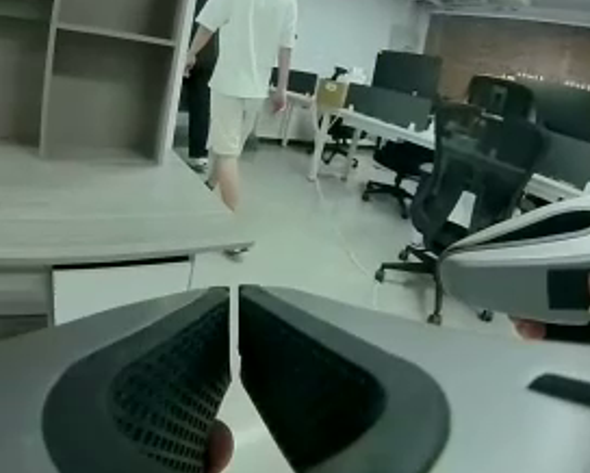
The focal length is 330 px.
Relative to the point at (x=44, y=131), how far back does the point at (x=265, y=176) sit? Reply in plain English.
The point at (x=265, y=176) sits 7.9 feet further back.
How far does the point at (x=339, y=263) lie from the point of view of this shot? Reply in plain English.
Its depth is about 6.4 feet.
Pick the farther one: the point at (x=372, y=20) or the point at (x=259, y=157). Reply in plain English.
Farther: the point at (x=372, y=20)
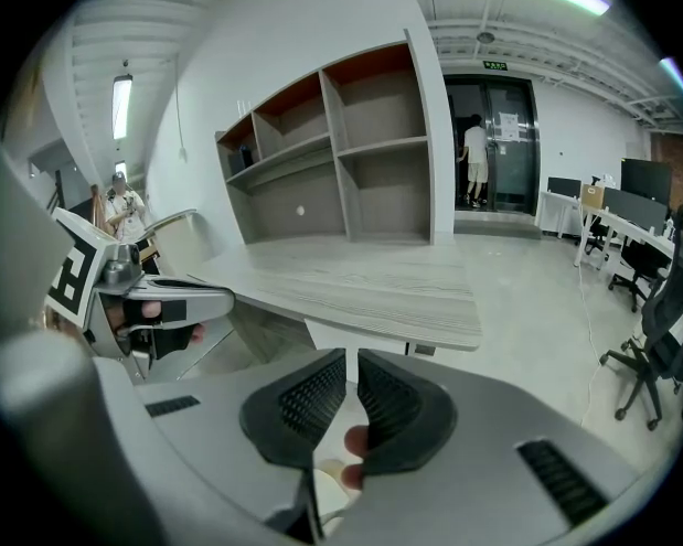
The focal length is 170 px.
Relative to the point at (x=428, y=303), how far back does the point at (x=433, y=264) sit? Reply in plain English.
The point at (x=433, y=264) sits 0.3 feet further back.
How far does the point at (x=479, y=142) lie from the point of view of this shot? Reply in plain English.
Its depth is about 5.7 feet.
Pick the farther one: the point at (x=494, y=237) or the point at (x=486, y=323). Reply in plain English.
Farther: the point at (x=494, y=237)
